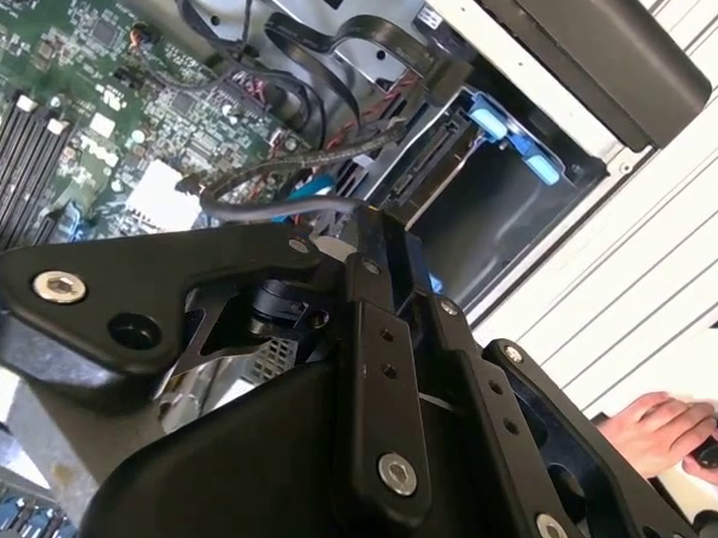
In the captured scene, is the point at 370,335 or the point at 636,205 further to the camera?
the point at 636,205

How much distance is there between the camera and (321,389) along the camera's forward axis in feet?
0.275

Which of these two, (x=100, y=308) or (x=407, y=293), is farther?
(x=407, y=293)

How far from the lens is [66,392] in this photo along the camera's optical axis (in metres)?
0.066

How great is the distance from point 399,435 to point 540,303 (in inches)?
14.30

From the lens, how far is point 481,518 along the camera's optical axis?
7.3 cm

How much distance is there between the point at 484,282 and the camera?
22.8 centimetres

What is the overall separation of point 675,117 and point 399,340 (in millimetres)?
156

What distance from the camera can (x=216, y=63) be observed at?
31.2 centimetres

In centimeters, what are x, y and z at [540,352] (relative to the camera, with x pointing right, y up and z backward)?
(16.3, -7.5, -42.7)

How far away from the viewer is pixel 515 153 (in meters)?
0.272

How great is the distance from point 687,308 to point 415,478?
1.447 feet

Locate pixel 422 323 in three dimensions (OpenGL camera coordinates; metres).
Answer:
(0.016, -0.014, -0.121)

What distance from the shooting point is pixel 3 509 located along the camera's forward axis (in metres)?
0.334

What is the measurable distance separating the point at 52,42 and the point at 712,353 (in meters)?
0.684

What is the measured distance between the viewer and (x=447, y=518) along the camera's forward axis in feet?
0.232

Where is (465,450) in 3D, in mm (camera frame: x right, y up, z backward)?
(19, -32, -84)

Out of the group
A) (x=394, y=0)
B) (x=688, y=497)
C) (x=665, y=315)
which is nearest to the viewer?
(x=394, y=0)

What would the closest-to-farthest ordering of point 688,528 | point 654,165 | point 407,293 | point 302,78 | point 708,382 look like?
1. point 688,528
2. point 407,293
3. point 302,78
4. point 654,165
5. point 708,382

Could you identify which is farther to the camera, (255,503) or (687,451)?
(687,451)

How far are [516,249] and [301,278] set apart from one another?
5.59 inches

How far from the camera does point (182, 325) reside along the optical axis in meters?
0.076

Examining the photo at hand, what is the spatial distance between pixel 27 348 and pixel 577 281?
0.400m
